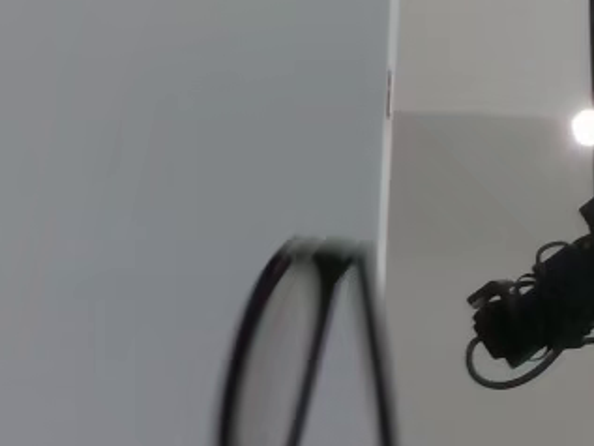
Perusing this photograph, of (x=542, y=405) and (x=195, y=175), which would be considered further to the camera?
(x=542, y=405)

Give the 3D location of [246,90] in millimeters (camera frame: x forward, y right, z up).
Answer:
(931, -41, 108)

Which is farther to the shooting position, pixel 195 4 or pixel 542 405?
pixel 542 405

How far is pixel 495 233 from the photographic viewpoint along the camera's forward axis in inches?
80.33

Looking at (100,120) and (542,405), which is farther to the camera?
(542,405)

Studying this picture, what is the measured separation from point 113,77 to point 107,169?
0.279ft

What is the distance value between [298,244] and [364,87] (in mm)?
150

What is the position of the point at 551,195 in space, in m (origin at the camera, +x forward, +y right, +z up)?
(2.073, 0.461, 0.049)

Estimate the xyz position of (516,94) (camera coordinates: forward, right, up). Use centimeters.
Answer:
(216.6, 41.5, 24.3)

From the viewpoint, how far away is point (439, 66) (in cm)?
219.5

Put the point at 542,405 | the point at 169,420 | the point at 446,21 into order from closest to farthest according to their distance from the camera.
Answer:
the point at 169,420 < the point at 542,405 < the point at 446,21

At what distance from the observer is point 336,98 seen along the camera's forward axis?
927mm

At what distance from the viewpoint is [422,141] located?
6.969ft

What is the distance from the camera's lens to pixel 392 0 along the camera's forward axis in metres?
0.977

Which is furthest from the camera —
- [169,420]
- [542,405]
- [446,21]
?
[446,21]

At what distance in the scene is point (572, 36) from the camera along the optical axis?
2.223 metres

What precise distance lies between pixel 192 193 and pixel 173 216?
0.078 ft

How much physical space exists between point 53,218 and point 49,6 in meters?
0.200

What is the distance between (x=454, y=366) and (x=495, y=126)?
485 millimetres

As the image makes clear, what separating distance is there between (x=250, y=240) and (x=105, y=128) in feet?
0.507

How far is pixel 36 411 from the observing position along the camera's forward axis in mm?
825

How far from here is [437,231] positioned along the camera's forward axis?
6.709 ft

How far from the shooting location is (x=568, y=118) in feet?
7.030
